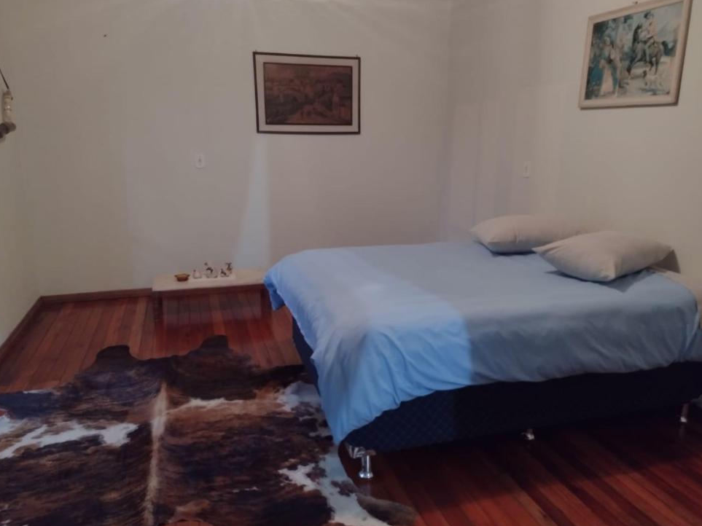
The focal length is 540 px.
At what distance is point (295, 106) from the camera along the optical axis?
14.3 feet

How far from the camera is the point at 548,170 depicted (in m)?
3.47

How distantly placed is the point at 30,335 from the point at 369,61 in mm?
3233

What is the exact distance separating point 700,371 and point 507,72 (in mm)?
2391

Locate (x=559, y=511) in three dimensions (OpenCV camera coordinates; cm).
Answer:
(75, 90, 194)

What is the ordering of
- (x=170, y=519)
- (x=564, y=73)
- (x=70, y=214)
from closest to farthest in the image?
(x=170, y=519) < (x=564, y=73) < (x=70, y=214)

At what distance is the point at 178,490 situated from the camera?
201 centimetres

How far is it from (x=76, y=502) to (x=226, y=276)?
2243 mm

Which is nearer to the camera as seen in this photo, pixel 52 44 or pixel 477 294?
pixel 477 294

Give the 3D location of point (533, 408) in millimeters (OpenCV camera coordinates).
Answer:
(737, 586, 2164)

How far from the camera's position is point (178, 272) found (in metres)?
4.35

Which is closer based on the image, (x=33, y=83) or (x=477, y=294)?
(x=477, y=294)

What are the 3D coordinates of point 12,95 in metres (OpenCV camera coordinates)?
(-2.34, -1.16, 3.76)

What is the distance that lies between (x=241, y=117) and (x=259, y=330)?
1734 mm

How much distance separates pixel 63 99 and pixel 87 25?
1.80 feet

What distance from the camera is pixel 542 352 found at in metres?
2.03

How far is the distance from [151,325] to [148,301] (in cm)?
53

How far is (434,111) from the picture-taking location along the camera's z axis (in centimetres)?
471

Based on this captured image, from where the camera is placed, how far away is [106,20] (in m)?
3.87

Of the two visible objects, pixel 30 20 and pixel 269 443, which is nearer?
pixel 269 443

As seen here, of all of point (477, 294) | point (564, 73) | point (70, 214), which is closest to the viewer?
point (477, 294)

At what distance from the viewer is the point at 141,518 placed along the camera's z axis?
1872 mm

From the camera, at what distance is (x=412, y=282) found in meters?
2.38
